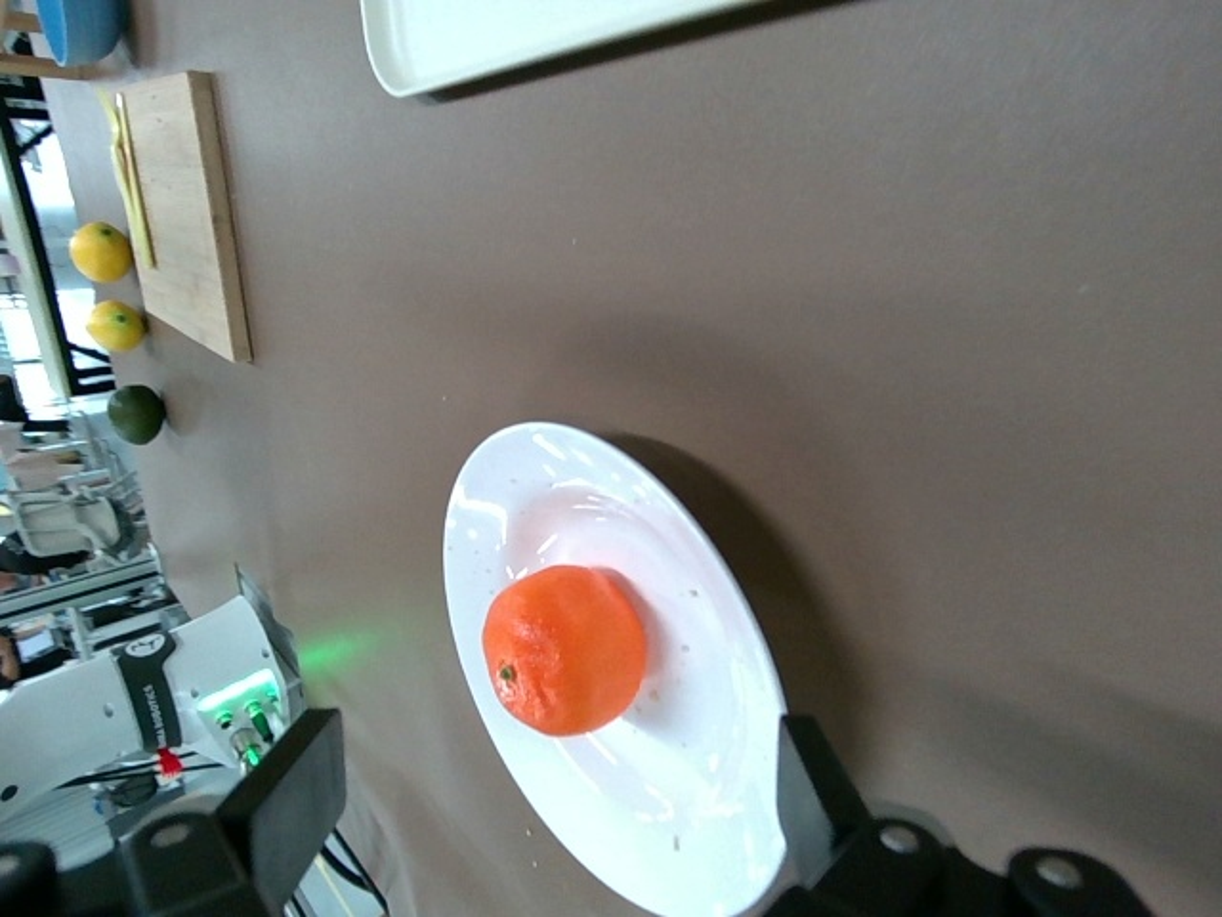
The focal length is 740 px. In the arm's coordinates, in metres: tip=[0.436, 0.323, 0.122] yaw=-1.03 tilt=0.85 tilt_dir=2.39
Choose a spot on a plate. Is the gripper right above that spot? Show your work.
Plate: pixel (659, 797)
Where the gripper would land: (863, 554)
Error right in the picture ≈ -0.082 m
Error up in the picture ≈ -0.148 m
Picture right, in the arm's axes = (cos(yaw), sin(yaw)) = (cos(-1.03), sin(-1.03)) = (0.515, -0.857)
Picture up, in the arm's axes = (-sin(yaw), cos(yaw)) = (0.857, 0.515)
Move = error right × picture right + error up × picture up = -0.082 × (0.515, -0.857) + (-0.148) × (0.857, 0.515) = (-0.169, -0.006) m
Target = tip + move = (0.436, 0.323) + (-0.169, -0.006) = (0.267, 0.317) m
Distance to move = √((-0.169)² + (-0.006)²) = 0.169 m
Lined up (within 0.02 m)? 0.169 ≥ 0.02, so no
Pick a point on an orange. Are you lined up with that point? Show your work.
Orange: pixel (562, 631)
Where the gripper would land: (863, 554)
Error right in the picture ≈ -0.103 m
Error up in the picture ≈ -0.053 m
Picture right, in the arm's axes = (cos(yaw), sin(yaw)) = (cos(-1.03), sin(-1.03)) = (0.515, -0.857)
Picture up, in the arm's axes = (-sin(yaw), cos(yaw)) = (0.857, 0.515)
Move = error right × picture right + error up × picture up = -0.103 × (0.515, -0.857) + (-0.053) × (0.857, 0.515) = (-0.098, 0.061) m
Target = tip + move = (0.436, 0.323) + (-0.098, 0.061) = (0.338, 0.384) m
Distance to move = √((-0.098)² + 0.061²) = 0.115 m
Lined up (within 0.02 m)? 0.115 ≥ 0.02, so no
